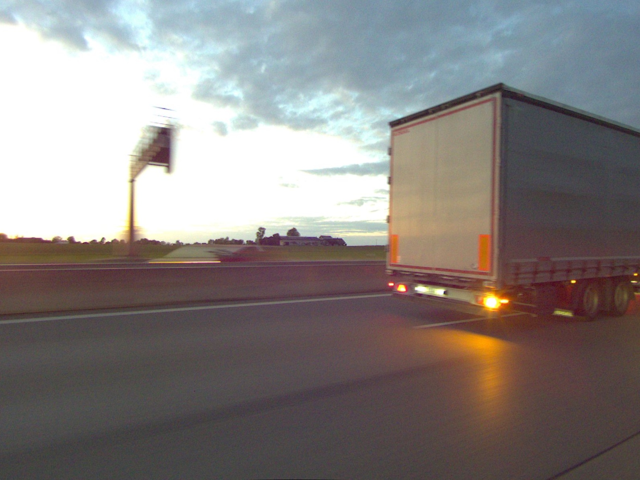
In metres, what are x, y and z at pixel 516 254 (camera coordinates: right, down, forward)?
(3.25, 0.23, 6.75)

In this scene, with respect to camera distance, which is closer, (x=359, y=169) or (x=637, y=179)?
(x=359, y=169)

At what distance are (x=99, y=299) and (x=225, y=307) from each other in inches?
103

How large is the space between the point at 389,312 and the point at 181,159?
16.5 meters

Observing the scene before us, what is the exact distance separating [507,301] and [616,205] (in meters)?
4.18

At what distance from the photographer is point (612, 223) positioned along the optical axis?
868 centimetres

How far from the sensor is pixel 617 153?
344 inches

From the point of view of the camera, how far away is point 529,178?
6.83 metres

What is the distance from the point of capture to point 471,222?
602 centimetres

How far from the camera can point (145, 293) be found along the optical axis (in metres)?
8.58

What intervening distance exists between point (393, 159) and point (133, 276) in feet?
20.0

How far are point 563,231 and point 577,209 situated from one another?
0.59 m

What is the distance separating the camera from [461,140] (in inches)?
224

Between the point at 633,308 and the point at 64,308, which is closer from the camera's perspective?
the point at 64,308

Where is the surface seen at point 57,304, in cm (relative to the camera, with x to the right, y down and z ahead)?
(-524, 123, 759)

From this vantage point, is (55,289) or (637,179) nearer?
(55,289)

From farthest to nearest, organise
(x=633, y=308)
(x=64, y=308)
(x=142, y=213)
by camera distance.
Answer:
(x=142, y=213), (x=633, y=308), (x=64, y=308)

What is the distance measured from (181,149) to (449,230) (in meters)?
17.3

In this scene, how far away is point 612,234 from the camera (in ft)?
28.2

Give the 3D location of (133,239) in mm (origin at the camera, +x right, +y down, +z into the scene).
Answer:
(-13520, -5, 27724)

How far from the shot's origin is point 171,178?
21415 millimetres

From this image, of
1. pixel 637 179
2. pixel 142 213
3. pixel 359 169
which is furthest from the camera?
pixel 142 213

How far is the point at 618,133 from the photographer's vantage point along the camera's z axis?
28.4 ft
